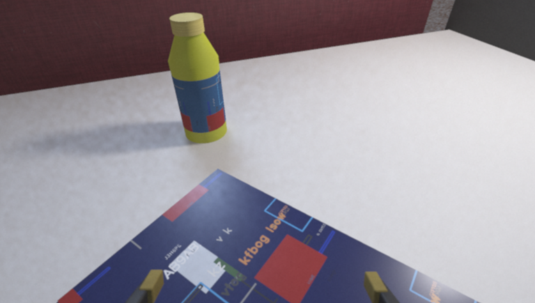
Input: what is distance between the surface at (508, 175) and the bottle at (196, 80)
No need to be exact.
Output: The surface at (508, 175) and the bottle at (196, 80) are 32 cm apart.
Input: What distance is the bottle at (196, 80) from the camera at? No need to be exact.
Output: Measured from the camera, the bottle at (196, 80) is 29 cm away.
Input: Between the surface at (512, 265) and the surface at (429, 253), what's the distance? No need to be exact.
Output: Between the surface at (512, 265) and the surface at (429, 253), the distance is 6 cm.
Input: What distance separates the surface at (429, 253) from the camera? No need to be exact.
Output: The range from the camera to the surface at (429, 253) is 23 cm.
